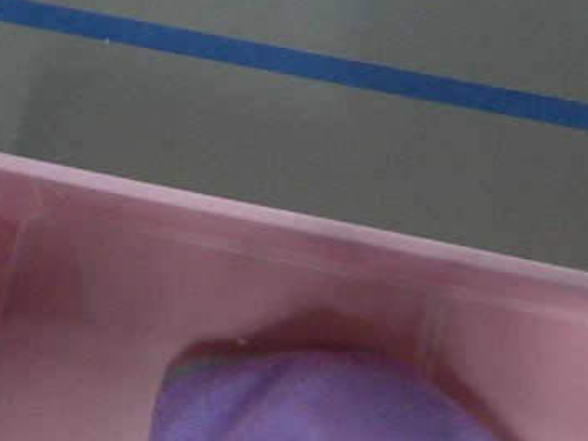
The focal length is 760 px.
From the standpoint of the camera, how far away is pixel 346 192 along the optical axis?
300 mm

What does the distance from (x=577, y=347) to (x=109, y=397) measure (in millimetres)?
180

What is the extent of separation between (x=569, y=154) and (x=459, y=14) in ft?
0.230

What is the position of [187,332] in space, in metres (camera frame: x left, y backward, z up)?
(0.041, -0.294, -0.043)

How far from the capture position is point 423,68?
0.303m

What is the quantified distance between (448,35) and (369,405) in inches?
5.80

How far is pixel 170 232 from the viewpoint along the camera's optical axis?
0.293 m

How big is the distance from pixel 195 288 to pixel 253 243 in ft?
0.096

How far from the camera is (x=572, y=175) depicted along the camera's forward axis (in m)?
0.301

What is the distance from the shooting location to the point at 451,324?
0.295 metres

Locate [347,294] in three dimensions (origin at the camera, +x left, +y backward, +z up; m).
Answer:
(-0.021, -0.295, -0.029)

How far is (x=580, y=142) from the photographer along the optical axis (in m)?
0.302

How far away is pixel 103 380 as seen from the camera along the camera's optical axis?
292 mm

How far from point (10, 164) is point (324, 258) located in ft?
0.430

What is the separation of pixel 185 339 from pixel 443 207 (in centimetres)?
11.3

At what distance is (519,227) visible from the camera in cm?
30.0

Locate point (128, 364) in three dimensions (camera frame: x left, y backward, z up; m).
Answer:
(0.064, -0.293, -0.055)

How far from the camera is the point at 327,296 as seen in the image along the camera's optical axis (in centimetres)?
29.5
